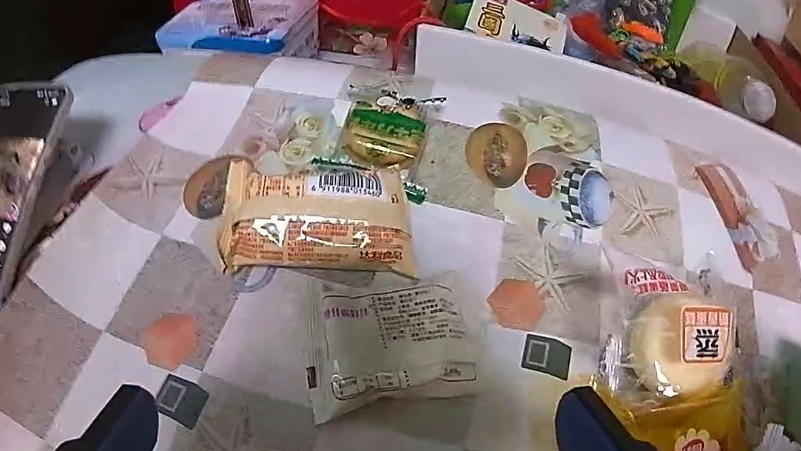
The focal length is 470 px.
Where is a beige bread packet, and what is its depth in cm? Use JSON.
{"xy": [315, 225], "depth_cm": 22.4}
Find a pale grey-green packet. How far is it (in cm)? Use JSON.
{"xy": [392, 345], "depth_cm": 19.9}
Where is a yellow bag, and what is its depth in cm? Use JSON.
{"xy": [695, 445], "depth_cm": 14.3}
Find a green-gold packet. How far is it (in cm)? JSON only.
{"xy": [382, 131], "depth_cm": 27.1}
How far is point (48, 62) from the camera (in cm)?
38.6
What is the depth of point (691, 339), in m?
0.169
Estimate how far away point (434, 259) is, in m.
0.248
